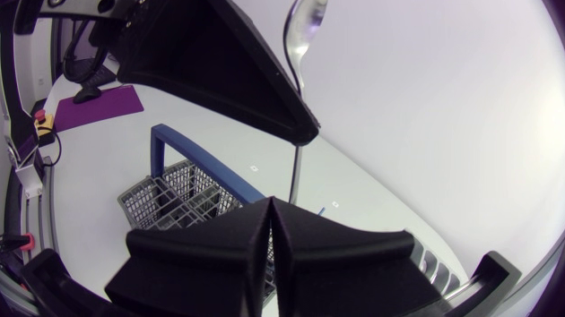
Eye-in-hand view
Operator: Distance of point (x=196, y=172) from the lens? In cm, please.
Robot: 29.7 cm
Operator: Please tell me the depth of point (x=282, y=55) as seen from the camera. In cm, please.
Robot: 82.1 cm
Operator: closest to cam between point (x=202, y=199) and point (x=417, y=169)?
Robot: Point (x=202, y=199)
Operator: I need the actual distance from point (x=202, y=199) to point (x=166, y=198), not the on-screen one. In cm, please.
Robot: 5.1 cm
Operator: What's the camera's distance to point (x=260, y=75)? In cm, please.
Robot: 7.2 cm
Operator: 15 cm: is point (x=166, y=198) farther than that from the camera? Answer yes or no.
Robot: Yes
Operator: What is the distance between the camera and point (x=375, y=98)? In cm, please.
Robot: 63.5 cm
